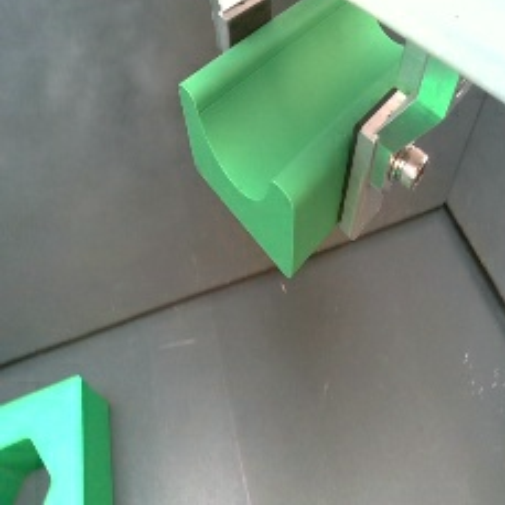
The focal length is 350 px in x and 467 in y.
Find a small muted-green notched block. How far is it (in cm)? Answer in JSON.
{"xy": [272, 122], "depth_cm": 14.9}
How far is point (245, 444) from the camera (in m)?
0.256
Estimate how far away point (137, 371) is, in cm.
27.8
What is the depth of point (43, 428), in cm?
21.1
